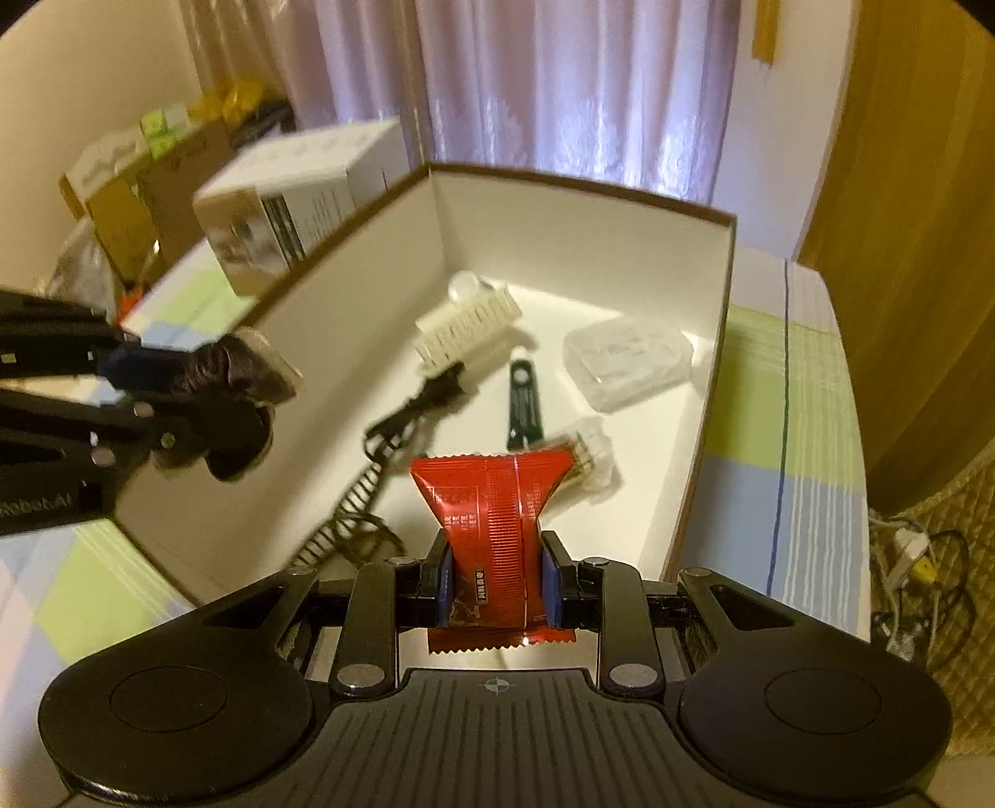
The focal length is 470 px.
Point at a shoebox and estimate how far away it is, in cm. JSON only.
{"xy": [264, 214], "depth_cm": 34.7}
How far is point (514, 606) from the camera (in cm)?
11.6
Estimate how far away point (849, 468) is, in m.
0.274
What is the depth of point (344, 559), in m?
0.265
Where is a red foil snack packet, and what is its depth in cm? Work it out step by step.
Location: (485, 503)
Endpoints: (491, 456), (503, 646)
Apparent size = sqrt((503 - 491)^2 + (646 - 456)^2) = 190 px
Real size: about 5.3 cm
Depth = focal length * real size / apparent size = 470 * 5.3 / 190 = 13.1 cm
